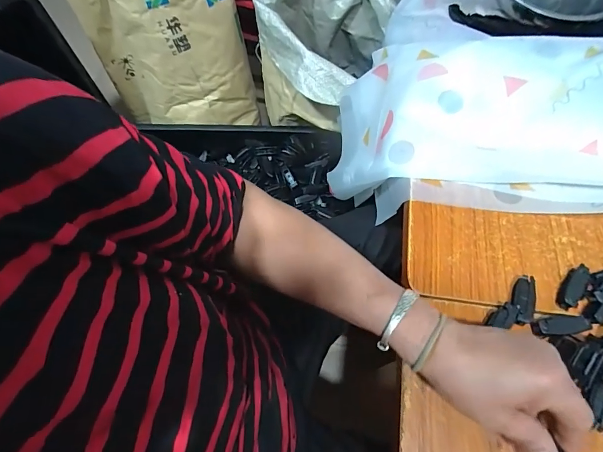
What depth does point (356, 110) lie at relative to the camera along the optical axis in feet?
1.920

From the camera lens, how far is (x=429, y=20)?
535 millimetres

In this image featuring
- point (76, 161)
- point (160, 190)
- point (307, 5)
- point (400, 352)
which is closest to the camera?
point (76, 161)

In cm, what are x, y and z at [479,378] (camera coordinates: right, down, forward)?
(12.5, 10.7, 25.4)

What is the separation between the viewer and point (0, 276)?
0.160 meters

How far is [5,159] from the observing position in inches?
6.40

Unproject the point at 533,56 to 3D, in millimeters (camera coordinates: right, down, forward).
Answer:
(273, -200, 425)

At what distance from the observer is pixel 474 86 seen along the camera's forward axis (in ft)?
1.452

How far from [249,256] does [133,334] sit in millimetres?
146

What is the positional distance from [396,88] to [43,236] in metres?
0.437

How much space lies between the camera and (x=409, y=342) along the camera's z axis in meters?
0.278

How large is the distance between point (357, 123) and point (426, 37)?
151 millimetres

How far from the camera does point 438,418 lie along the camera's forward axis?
0.327m

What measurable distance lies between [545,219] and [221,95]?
2.334 feet

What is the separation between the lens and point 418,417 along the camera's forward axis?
1.071 ft

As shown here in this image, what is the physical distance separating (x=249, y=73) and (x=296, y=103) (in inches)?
9.48

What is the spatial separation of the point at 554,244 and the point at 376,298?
242mm

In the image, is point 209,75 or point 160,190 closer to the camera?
point 160,190

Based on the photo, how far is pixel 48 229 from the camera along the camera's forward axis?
0.176m

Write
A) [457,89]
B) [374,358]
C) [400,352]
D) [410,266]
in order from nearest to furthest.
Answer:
[400,352], [410,266], [457,89], [374,358]

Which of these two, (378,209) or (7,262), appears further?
(378,209)

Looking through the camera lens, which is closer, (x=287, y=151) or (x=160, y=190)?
(x=160, y=190)

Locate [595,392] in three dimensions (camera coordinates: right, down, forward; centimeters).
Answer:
(26.0, 14.8, 31.8)
